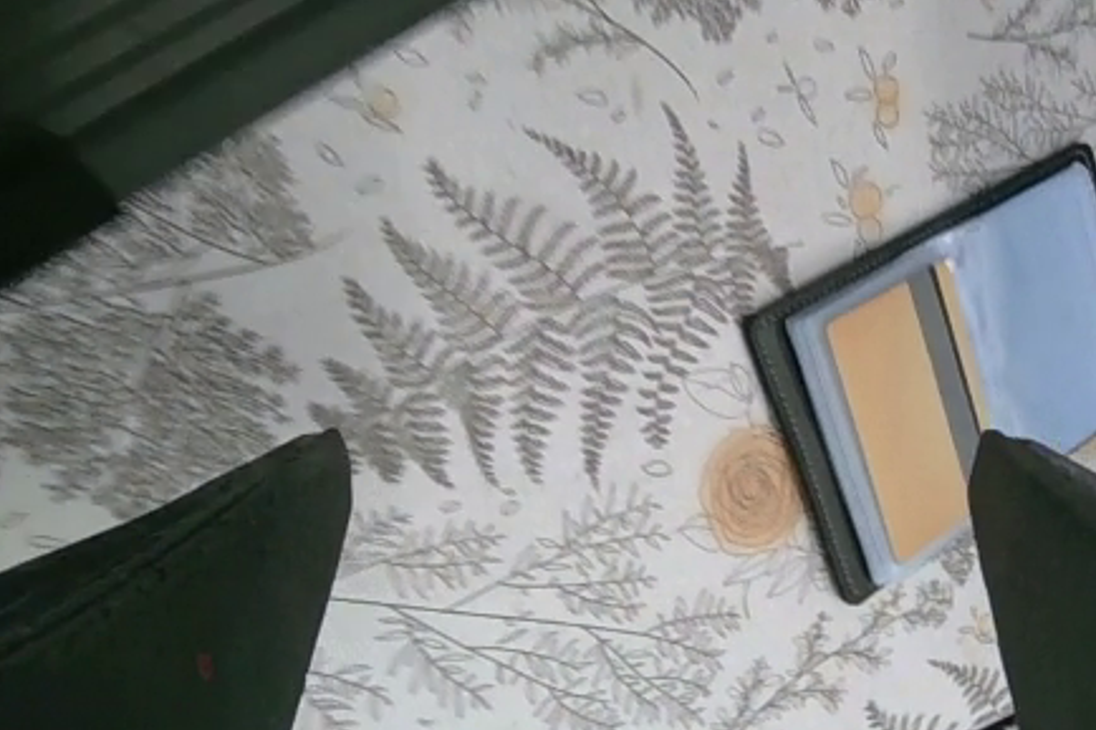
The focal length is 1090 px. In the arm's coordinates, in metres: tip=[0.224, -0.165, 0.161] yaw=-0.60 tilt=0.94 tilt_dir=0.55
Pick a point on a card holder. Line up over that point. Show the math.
Card holder: pixel (958, 370)
Where the gripper would land: (388, 371)
Error right in the image ≈ 0.186 m
Error up in the image ≈ -0.005 m
Image right, in the arm's axes = (cos(yaw), sin(yaw)) = (cos(-0.60), sin(-0.60)) = (0.825, -0.565)
Image up, in the arm's axes = (-sin(yaw), cos(yaw)) = (0.565, 0.825)
Move = error right × image right + error up × image up = 0.186 × (0.825, -0.565) + (-0.005) × (0.565, 0.825) = (0.151, -0.109) m
Target = tip + move = (0.224, -0.165) + (0.151, -0.109) = (0.375, -0.274) m
Length of the move = √(0.151² + (-0.109)²) = 0.186 m
Lined up before moving (within 0.02 m)? 0.186 ≥ 0.02, so no
